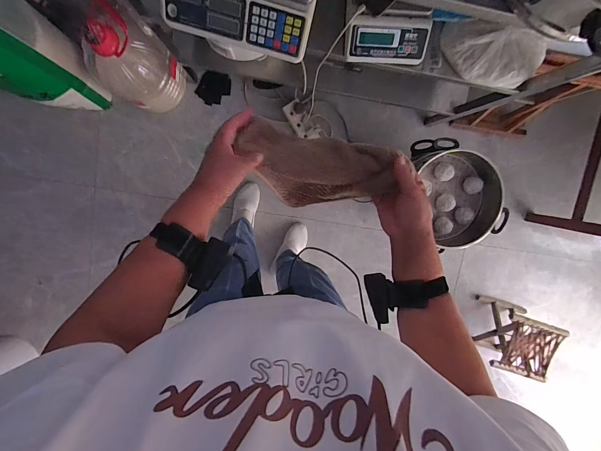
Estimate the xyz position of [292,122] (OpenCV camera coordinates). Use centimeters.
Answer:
(-3.4, -41.8, 125.0)

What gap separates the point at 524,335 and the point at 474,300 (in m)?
0.263

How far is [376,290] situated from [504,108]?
1.227 metres

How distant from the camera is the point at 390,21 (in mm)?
697

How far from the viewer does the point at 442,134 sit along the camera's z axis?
4.472 feet

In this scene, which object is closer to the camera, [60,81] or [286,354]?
[286,354]

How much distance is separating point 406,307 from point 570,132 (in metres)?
1.530

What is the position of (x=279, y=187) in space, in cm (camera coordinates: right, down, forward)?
(-4.1, -7.2, 58.9)

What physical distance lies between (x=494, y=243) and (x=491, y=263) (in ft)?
0.332

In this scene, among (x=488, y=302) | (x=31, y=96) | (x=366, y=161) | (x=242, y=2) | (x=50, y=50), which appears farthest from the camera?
(x=488, y=302)

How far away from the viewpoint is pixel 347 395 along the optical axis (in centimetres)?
23.3

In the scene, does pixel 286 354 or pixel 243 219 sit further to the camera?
pixel 243 219

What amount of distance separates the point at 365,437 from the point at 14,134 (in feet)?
5.473

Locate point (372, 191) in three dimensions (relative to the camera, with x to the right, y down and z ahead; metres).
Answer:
(0.120, -0.057, 0.512)

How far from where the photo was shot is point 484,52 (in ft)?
2.405

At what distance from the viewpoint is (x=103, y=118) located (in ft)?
4.097

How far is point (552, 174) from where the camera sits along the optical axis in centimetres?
151.4

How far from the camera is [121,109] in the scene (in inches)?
48.30

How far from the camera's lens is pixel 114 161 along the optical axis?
1.274 meters

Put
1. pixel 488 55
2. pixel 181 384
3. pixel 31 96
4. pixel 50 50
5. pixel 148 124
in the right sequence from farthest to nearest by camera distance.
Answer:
1. pixel 148 124
2. pixel 31 96
3. pixel 50 50
4. pixel 488 55
5. pixel 181 384

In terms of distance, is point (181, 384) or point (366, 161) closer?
point (181, 384)

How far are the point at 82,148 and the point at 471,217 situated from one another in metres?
1.569

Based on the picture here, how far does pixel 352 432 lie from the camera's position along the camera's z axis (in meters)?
0.211
